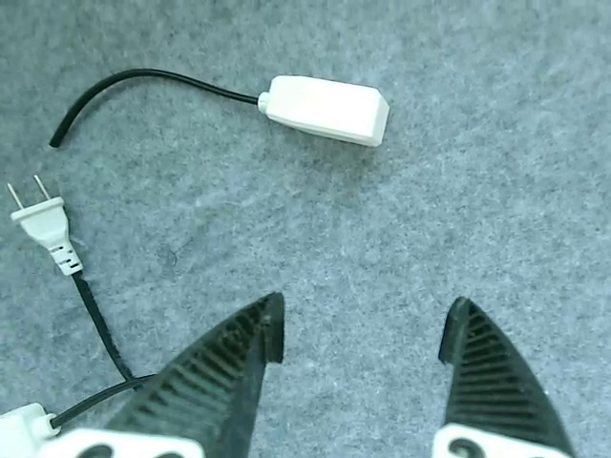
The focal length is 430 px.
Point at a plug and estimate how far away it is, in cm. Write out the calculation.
Location: (43, 224)
Opposite edges: (32, 238), (63, 208)
Size in the image = √((63 − 32)² + (238 − 208)²) = 43 px
Actual size ≈ 2.1 cm
Distance from the camera = focal length × actual size ÷ size in the image = 430 × 2.1 ÷ 43 = 21.0 cm
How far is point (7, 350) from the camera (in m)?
0.237
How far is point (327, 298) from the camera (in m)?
0.215
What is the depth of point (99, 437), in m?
0.077
